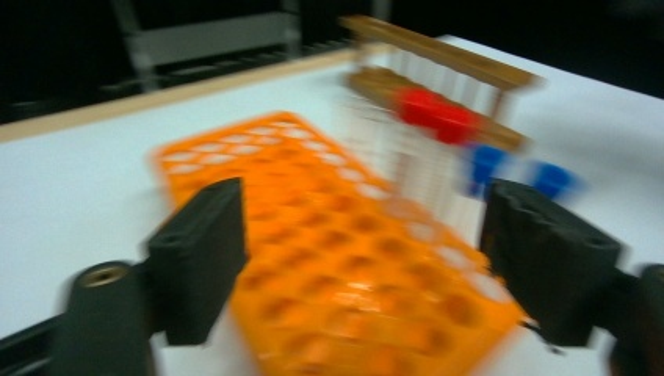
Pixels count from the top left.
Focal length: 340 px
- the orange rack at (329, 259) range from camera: 0.179m
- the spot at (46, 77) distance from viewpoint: 1.497m
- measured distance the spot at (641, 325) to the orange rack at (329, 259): 0.134m
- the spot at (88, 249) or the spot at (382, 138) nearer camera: The spot at (88, 249)
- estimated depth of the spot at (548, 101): 0.443m
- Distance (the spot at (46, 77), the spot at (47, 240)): 1.718m
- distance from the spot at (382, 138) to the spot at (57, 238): 0.299m
